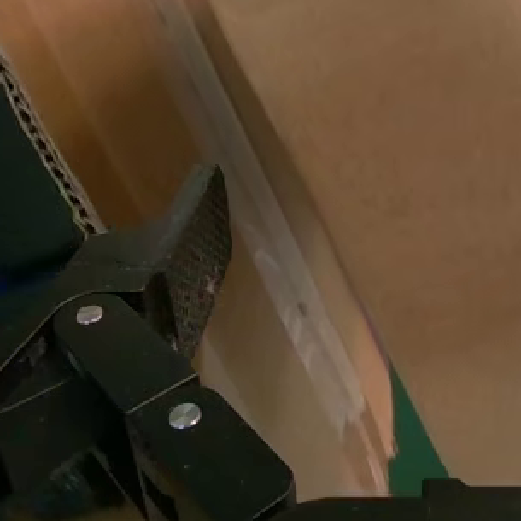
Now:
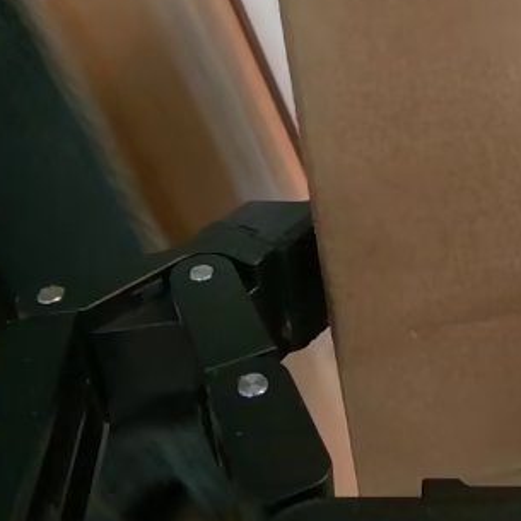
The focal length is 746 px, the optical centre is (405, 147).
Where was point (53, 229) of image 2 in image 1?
out of view
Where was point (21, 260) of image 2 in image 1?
out of view
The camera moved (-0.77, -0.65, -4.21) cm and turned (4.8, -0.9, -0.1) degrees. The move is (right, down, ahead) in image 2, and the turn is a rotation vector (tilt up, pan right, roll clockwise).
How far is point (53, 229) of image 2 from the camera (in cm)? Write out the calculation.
Match in image 1: out of view, so can't triangulate
Estimated depth: about 49.9 cm
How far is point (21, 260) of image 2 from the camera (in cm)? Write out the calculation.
Match in image 1: out of view, so can't triangulate
Estimated depth: about 50.8 cm
